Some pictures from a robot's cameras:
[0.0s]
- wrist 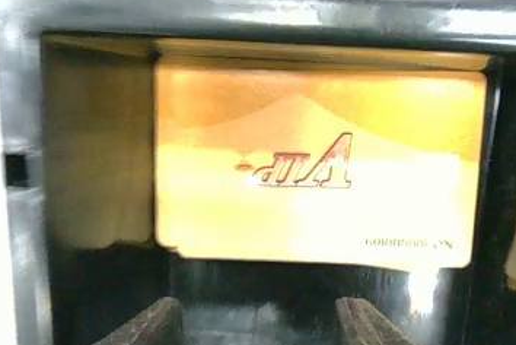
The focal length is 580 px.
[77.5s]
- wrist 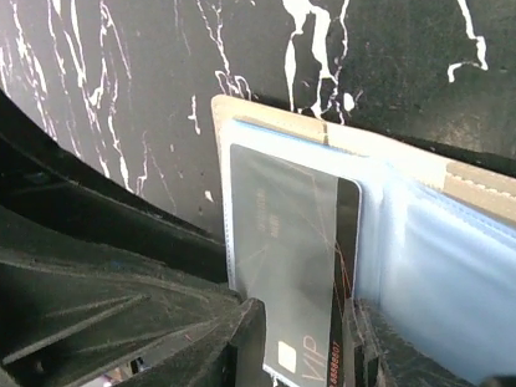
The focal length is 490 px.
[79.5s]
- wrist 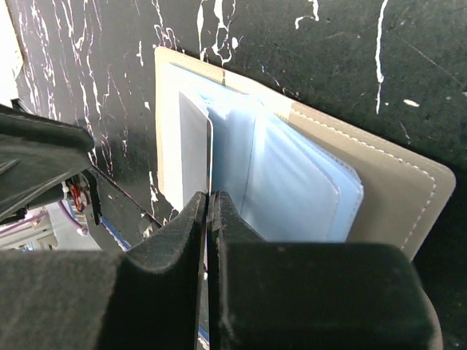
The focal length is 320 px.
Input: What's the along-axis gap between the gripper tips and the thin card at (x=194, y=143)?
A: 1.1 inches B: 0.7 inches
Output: A: 1.1 inches
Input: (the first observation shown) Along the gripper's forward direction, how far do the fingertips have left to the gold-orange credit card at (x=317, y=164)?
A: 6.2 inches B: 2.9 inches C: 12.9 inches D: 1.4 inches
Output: D: 1.4 inches
